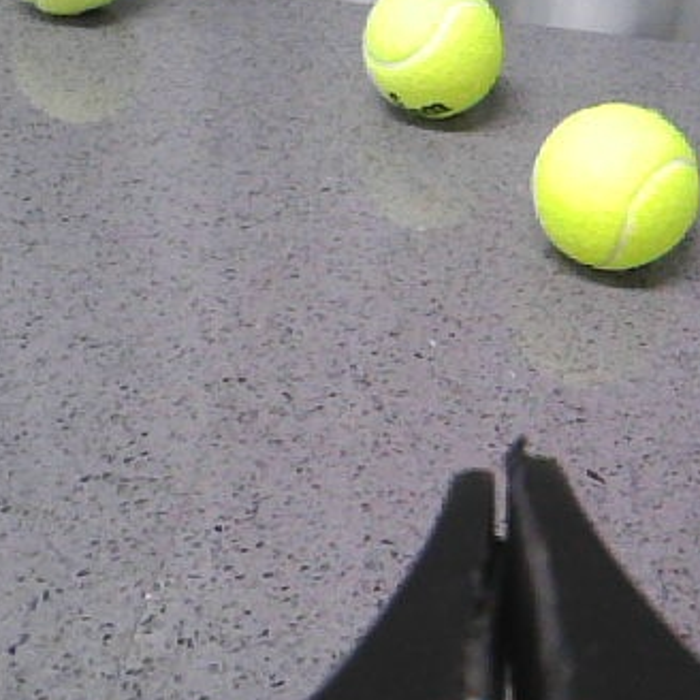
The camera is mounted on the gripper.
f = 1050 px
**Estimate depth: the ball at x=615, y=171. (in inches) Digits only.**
15.4

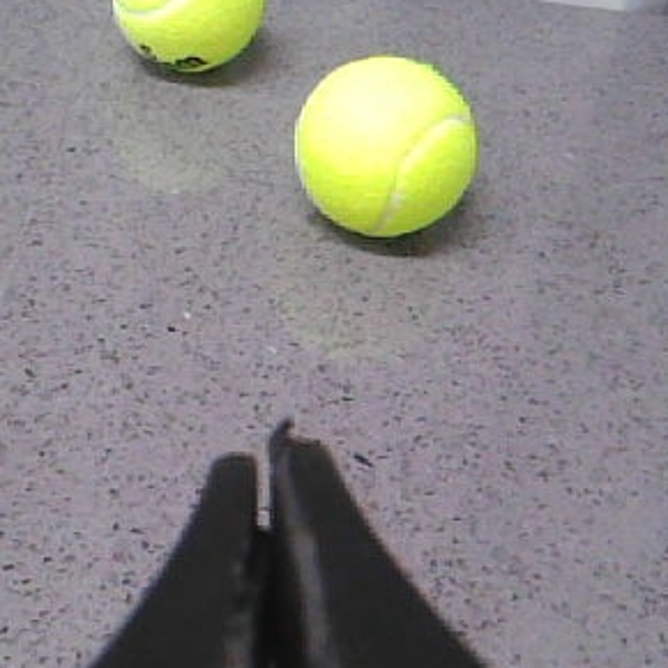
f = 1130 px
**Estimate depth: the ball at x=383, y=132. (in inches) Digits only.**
15.4

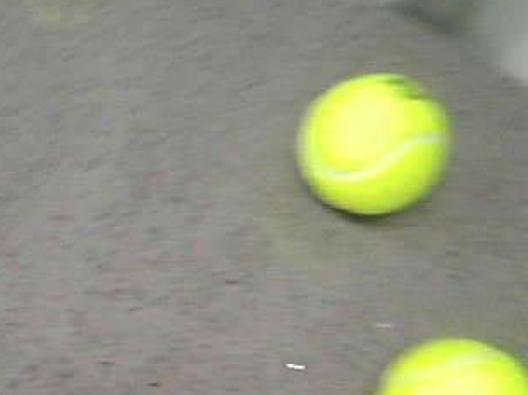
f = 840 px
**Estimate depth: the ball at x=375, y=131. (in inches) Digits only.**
15.3

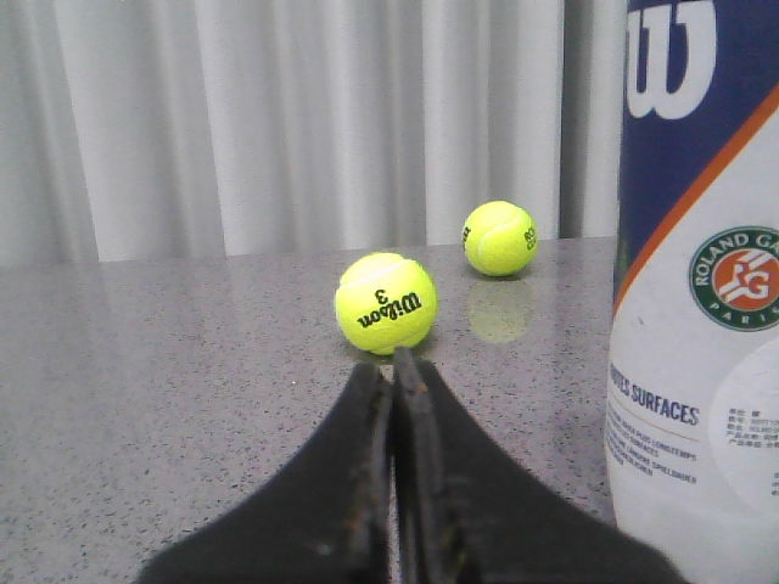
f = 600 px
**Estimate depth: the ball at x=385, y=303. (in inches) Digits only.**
14.5

